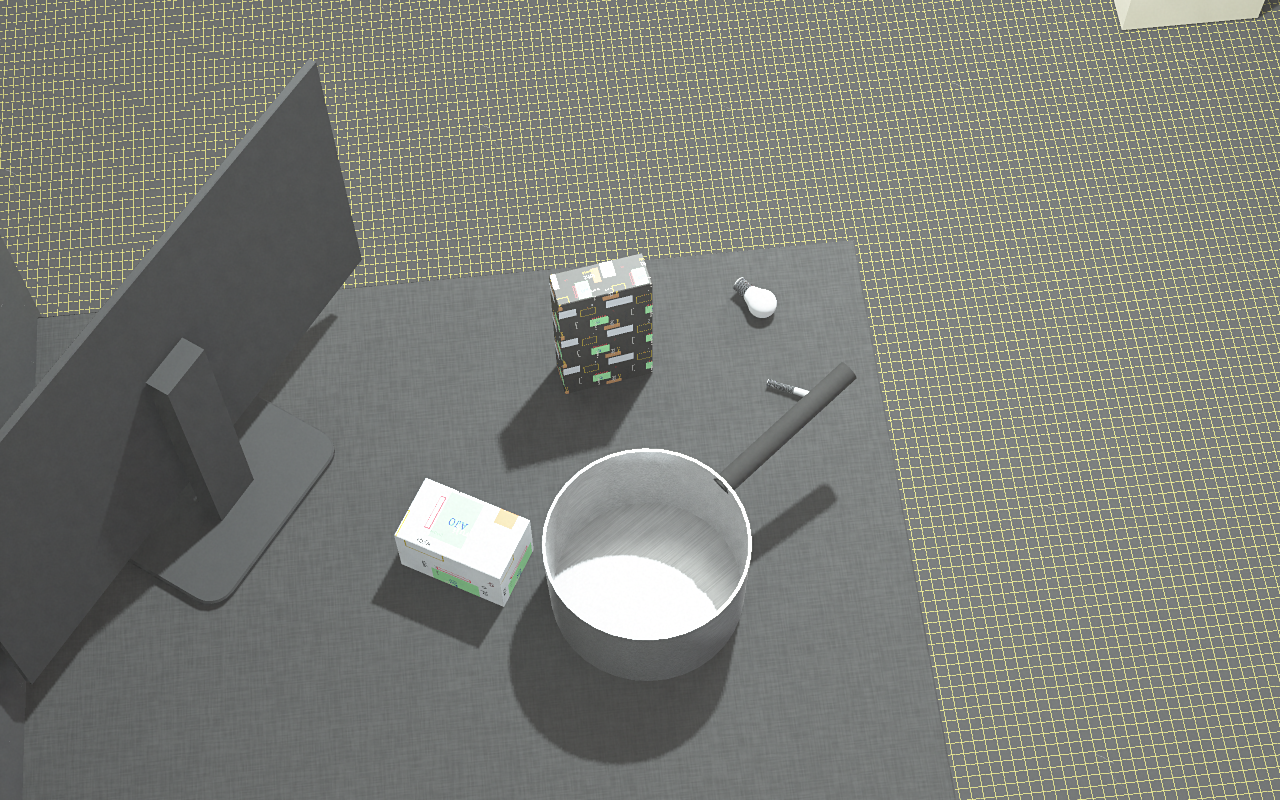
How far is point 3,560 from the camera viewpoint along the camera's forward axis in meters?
1.848

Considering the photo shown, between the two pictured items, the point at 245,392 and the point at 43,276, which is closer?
the point at 245,392

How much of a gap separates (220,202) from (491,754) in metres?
0.587

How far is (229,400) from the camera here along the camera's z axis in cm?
210.3

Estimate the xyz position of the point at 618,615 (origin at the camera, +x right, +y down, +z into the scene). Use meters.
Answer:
(-0.021, 0.214, 2.111)

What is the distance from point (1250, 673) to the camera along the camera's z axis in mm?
2932

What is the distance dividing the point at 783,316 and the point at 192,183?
1.378 m

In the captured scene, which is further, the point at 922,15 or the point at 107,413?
the point at 922,15

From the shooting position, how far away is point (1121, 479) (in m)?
3.073

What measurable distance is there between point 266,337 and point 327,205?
14.5 centimetres

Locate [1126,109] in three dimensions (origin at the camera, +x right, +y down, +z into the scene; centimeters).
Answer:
(77.3, -46.2, 338.1)

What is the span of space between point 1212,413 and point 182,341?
1726mm

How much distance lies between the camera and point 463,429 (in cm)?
221.5

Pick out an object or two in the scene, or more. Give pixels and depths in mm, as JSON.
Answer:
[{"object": "bulb", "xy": [756, 298], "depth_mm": 2254}, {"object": "box", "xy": [602, 323], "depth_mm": 2126}]

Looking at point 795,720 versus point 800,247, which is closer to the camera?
point 795,720

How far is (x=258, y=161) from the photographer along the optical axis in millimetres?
1922

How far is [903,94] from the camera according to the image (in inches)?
133.80

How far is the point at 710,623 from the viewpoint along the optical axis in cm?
199.8
